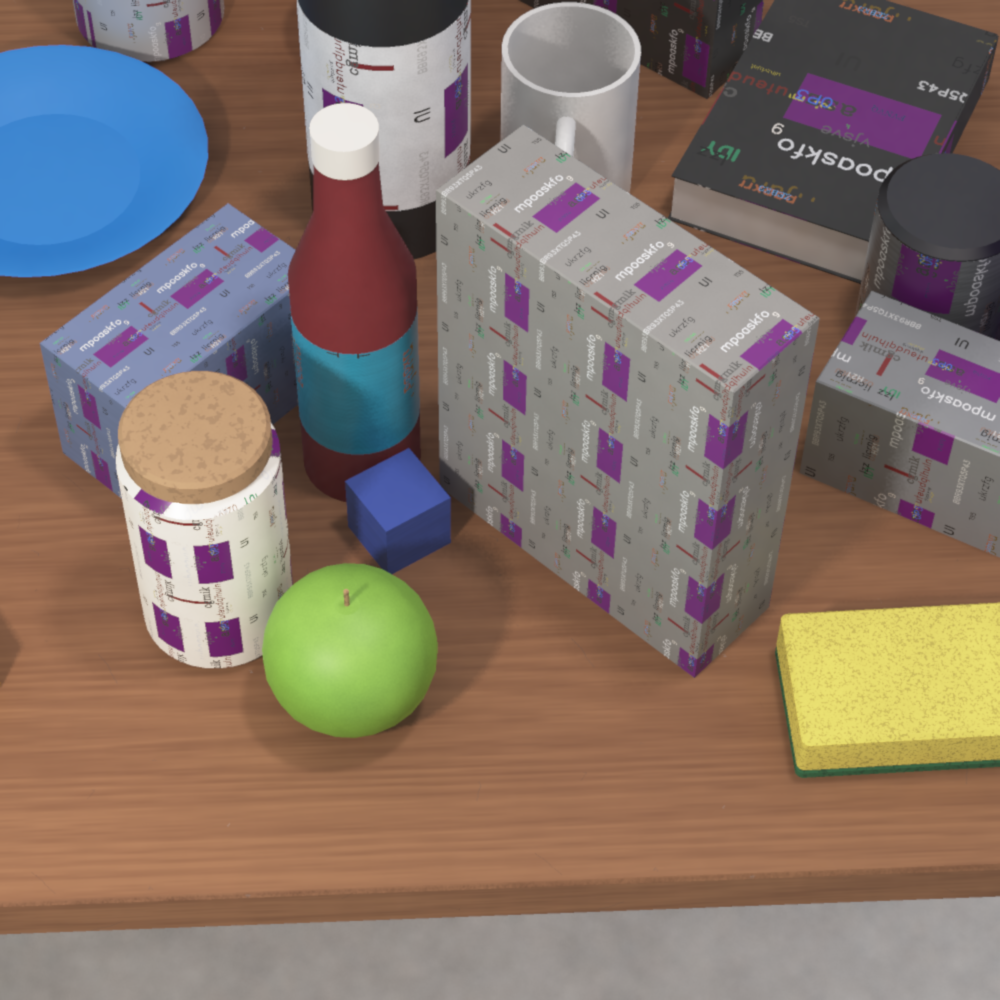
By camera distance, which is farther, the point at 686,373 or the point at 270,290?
the point at 270,290

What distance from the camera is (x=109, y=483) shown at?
1214mm

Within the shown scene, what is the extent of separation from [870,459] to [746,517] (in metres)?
0.137

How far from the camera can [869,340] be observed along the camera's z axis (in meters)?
1.188

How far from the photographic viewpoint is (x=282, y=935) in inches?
83.26

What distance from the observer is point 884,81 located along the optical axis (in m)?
1.358

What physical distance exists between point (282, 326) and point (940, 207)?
0.331 m

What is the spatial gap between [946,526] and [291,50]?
19.39 inches

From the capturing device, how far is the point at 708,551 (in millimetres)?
1074

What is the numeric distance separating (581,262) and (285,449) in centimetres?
26.5

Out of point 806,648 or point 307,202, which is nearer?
point 806,648

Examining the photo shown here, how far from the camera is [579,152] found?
4.217 ft

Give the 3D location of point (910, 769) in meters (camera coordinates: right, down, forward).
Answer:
(0.191, 0.125, 1.121)

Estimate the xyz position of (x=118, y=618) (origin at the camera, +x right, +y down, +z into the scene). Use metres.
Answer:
(-0.185, 0.058, 1.171)

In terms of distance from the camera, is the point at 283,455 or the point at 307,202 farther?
the point at 307,202

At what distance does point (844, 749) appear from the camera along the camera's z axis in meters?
1.102

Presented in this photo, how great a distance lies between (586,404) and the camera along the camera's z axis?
1072 mm
